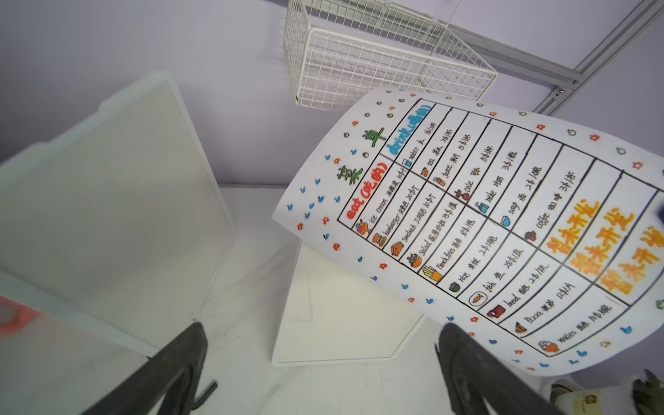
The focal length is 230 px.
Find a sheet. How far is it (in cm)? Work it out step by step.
Location: (489, 209)
Edges: (437, 321), (555, 118)
Size in pixels = √((555 - 437)² + (321 - 118)²) = 235 px
Physical size ≈ 18.6 cm
Depth = focal length · physical size / size in pixels = 230 · 18.6 / 235 = 18.2 cm
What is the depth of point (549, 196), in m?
0.17
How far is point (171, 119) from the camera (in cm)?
27.9
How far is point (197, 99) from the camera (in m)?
0.42
